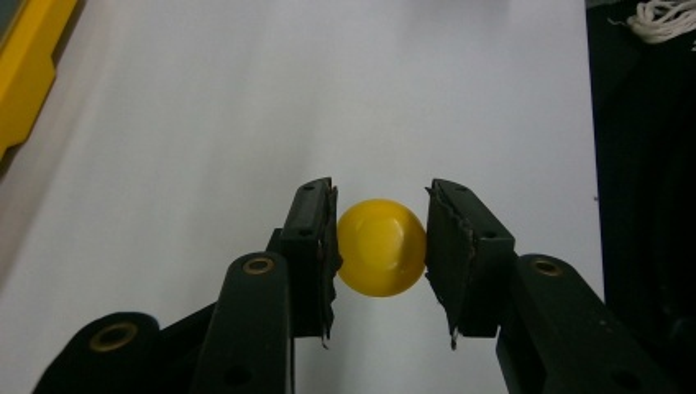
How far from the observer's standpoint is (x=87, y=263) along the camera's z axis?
19.3 cm

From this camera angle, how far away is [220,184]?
0.21 metres

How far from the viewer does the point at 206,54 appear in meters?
0.23

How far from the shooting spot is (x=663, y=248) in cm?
22.3

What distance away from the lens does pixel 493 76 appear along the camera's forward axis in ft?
0.73

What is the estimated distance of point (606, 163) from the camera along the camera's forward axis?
248 millimetres

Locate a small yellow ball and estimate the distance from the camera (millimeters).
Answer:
(381, 248), 87 millimeters

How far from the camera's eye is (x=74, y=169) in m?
0.21

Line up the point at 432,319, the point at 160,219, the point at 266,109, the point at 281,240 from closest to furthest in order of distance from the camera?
1. the point at 281,240
2. the point at 432,319
3. the point at 160,219
4. the point at 266,109

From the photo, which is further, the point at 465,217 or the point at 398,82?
the point at 398,82

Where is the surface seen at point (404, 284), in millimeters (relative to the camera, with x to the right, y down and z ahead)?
(14, 21, 87)

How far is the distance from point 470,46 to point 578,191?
0.11m

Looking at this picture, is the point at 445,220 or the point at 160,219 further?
the point at 160,219

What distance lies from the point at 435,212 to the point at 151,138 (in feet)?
0.64

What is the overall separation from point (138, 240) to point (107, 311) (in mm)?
39

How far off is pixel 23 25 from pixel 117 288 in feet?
0.56

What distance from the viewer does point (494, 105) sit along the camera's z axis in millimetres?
217

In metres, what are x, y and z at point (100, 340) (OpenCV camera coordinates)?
(-0.038, 0.022, 0.055)
